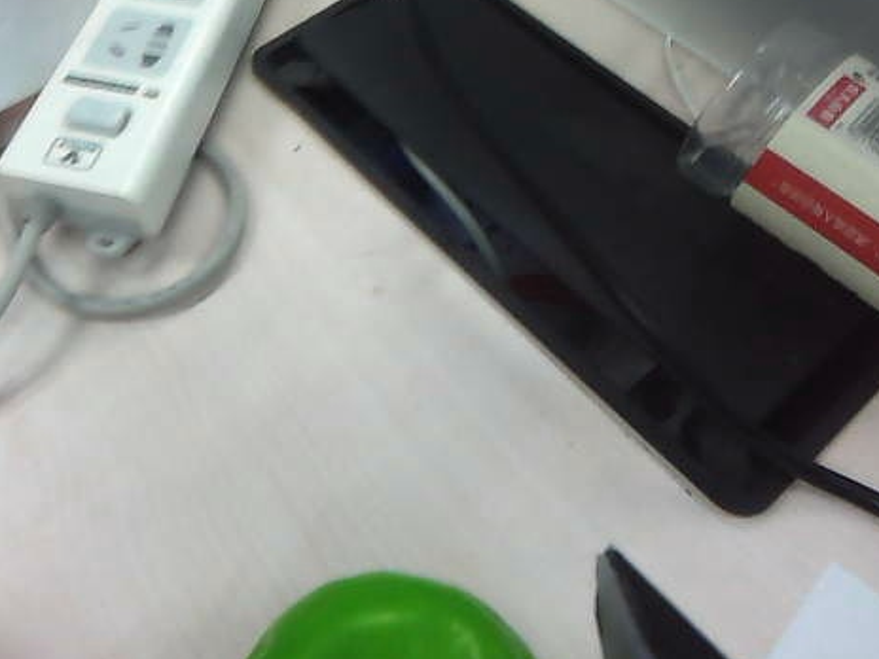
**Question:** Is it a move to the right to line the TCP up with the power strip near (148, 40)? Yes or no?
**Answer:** no

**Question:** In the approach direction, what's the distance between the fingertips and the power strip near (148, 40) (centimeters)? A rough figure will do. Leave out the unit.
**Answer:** 26

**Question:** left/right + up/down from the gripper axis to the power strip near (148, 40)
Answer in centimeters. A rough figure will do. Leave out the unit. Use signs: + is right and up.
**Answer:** (-7, -3)

